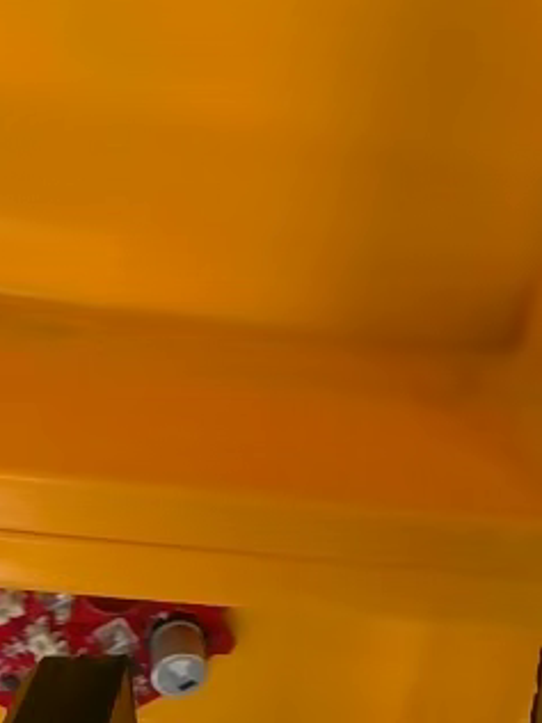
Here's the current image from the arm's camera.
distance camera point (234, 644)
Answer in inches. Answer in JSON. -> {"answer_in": 12}
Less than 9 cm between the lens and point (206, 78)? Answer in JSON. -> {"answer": false}
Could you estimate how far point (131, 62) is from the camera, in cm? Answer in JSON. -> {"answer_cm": 21}
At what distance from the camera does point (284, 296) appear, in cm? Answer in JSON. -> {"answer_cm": 24}
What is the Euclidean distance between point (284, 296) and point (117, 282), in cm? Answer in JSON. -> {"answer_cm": 4}
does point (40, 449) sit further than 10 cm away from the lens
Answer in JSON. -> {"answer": true}
